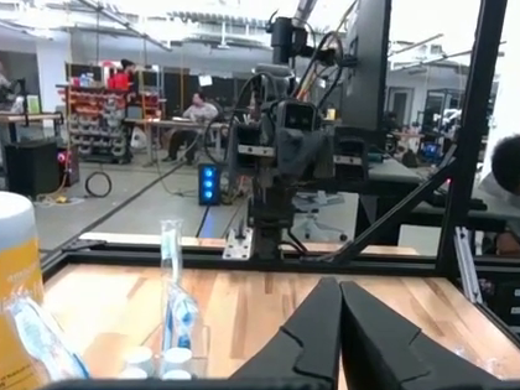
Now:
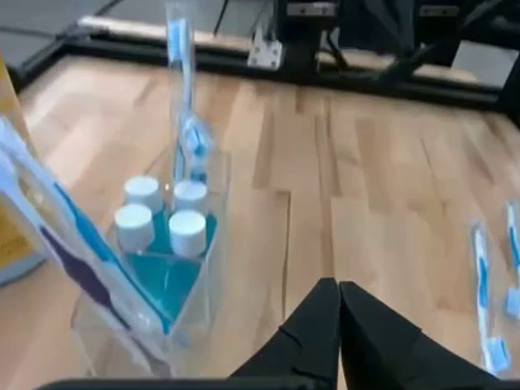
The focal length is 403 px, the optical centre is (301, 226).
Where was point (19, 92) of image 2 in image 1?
hidden
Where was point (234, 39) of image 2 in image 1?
[211, 240]
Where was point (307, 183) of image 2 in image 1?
hidden
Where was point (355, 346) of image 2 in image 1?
on the gripper
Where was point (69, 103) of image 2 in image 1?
[69, 301]
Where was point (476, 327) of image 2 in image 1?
out of view
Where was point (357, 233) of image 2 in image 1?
hidden
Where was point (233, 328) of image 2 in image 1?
out of view
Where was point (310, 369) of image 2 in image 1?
on the gripper
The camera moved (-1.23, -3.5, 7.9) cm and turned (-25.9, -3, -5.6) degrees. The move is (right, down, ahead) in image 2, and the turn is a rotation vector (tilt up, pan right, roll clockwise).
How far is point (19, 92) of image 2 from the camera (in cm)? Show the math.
Match in image 1: hidden, so can't triangulate
Depth ≈ 51.2 cm
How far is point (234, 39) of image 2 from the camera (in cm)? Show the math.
Match in image 1: (211, 240)
Lens distortion: small
Corrected for the turn = (211, 240) rotated by (25.9, 3, 5.6) degrees = (234, 39)
Parallax in x = 234 − 234 = 0 px, too small to triangulate
Depth ≈ 71.8 cm
